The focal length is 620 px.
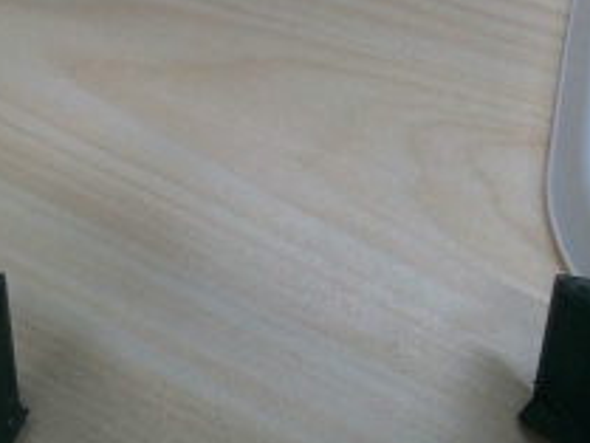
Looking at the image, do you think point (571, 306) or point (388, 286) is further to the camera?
point (388, 286)

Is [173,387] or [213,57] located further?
[213,57]

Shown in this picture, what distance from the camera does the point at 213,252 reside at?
11.2 centimetres

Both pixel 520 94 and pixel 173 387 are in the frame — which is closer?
pixel 173 387

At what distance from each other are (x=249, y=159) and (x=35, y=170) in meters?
0.04

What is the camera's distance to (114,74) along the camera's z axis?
133 millimetres

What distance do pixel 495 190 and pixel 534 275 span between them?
0.02 m

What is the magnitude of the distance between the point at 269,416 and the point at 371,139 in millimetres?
61

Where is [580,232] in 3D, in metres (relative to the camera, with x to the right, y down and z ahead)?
(0.050, 0.002, 0.115)

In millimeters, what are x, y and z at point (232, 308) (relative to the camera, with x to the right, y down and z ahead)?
(-11, 15, 106)

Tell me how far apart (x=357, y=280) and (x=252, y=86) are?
0.05 metres

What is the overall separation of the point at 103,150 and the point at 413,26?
0.08 m

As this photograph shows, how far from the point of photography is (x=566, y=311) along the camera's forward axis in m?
0.09

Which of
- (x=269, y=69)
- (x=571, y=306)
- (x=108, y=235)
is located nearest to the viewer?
(x=571, y=306)

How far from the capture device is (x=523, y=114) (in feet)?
0.45

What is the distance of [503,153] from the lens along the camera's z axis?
0.430 feet

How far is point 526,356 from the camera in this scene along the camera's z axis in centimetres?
10.8

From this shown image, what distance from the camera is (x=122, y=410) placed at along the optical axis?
9.5 cm

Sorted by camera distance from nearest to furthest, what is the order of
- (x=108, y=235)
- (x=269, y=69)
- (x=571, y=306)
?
1. (x=571, y=306)
2. (x=108, y=235)
3. (x=269, y=69)

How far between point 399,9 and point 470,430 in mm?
98

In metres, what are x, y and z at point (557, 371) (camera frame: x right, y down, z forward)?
(0.036, 0.021, 0.088)

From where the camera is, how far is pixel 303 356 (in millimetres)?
103

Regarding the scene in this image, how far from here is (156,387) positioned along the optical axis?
0.320ft
